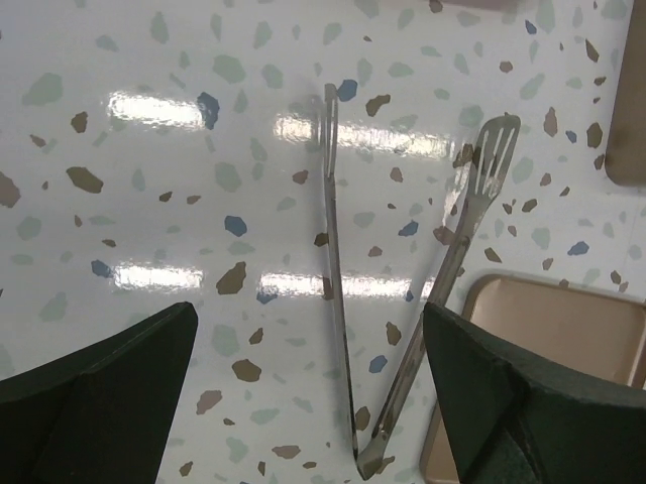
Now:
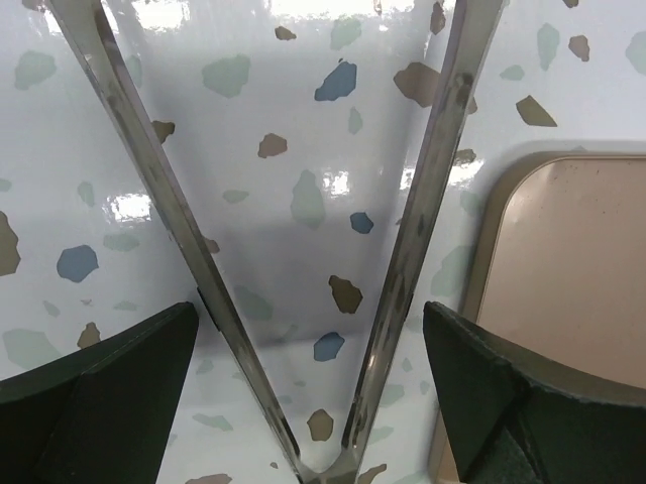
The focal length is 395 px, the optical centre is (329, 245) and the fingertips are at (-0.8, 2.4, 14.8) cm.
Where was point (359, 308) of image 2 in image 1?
[398, 342]
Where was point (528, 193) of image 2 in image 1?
[488, 292]
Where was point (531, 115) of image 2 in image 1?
[490, 256]
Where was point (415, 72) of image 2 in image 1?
[442, 230]
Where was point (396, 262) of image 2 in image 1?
[421, 320]
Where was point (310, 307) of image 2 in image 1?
[374, 337]
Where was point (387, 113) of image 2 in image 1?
[428, 245]
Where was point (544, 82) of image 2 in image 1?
[497, 242]
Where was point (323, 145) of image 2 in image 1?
[397, 255]
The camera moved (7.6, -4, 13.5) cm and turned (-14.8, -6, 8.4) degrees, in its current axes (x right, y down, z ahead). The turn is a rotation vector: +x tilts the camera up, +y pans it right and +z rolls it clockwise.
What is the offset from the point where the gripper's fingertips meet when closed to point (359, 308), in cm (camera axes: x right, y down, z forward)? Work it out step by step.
Same point in image 1: (398, 342)
Lens distortion: small
Corrected for the turn = (398, 342) rotated by (14.8, 6, -8.4) degrees = (445, 225)
Parallax in x = 445 − 359 = 86 px
Pixels from centre = 445 − 329 = 116 px
Depth = (focal length × move right − pixels from centre × move ahead) ÷ parallax = (395 × 7.6 − 116 × 13.5) ÷ 86 = (3002 − 1566) ÷ 86 = 1436 ÷ 86 = 16.7 cm
Right of the camera = (x − centre x) × depth ÷ focal length = (359 − 329) × 16.7 ÷ 395 = 1.3 cm
Down from the camera = (y − centre y) × depth ÷ focal length = (308 − 245) × 16.7 ÷ 395 = 2.7 cm
From the fingertips = (right, down, depth) − fingertips = (1.3, 2.7, 16.7) − (-0.8, 2.4, 14.8) = (2.1, 0.3, 1.9) cm
Between the fingers? maybe
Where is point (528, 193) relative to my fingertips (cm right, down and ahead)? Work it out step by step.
Same point in image 1: (488, 292)
Lens distortion: small
Corrected for the turn = (488, 292) rotated by (14.8, 6, -8.4) degrees = (538, 161)
Parallax in y = 161 − 193 = -32 px
Pixels from centre = 161 − 245 = -84 px
Depth = (focal length × move down − pixels from centre × move ahead) ÷ parallax = (395 × (-4) − (-84) × 13.5) ÷ (-32) = (-1580 − (-1134)) ÷ (-32) = -446 ÷ (-32) = 13.9 cm
Right of the camera = (x − centre x) × depth ÷ focal length = (528 − 329) × 13.9 ÷ 395 = 7.0 cm
Down from the camera = (y − centre y) × depth ÷ focal length = (193 − 245) × 13.9 ÷ 395 = -1.8 cm
From the fingertips = (right, down, depth) − fingertips = (7.0, -1.8, 13.9) − (-0.8, 2.4, 14.8) = (7.8, -4.2, -0.9) cm
Between the fingers? no
